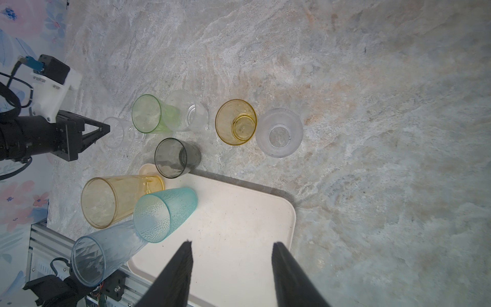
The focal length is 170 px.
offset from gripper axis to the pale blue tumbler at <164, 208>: Left by 12.1 cm, down by 12.0 cm
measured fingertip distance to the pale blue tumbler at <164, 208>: 23.4 cm
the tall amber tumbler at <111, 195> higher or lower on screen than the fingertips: Higher
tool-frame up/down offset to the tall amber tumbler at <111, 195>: Down by 10.5 cm
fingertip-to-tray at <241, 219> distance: 29.2 cm
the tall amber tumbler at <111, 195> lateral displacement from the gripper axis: Left by 21.4 cm
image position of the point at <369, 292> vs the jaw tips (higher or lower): Lower
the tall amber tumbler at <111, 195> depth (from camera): 29.7 cm
